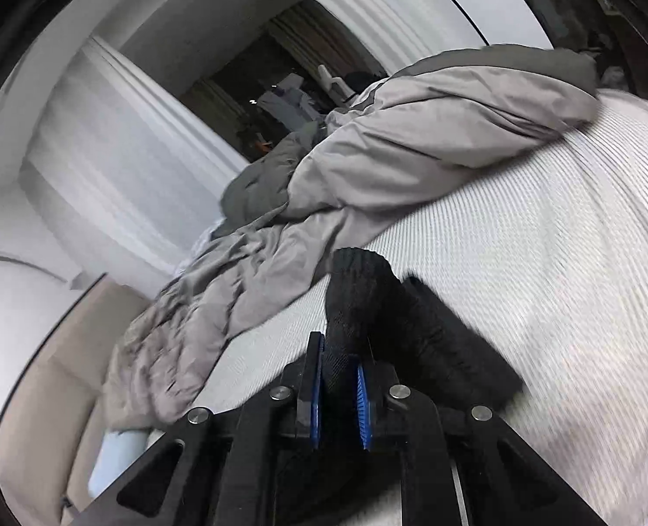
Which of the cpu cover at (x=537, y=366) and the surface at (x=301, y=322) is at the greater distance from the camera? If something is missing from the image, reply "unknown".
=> unknown
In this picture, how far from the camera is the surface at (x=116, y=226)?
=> 1.686 metres.
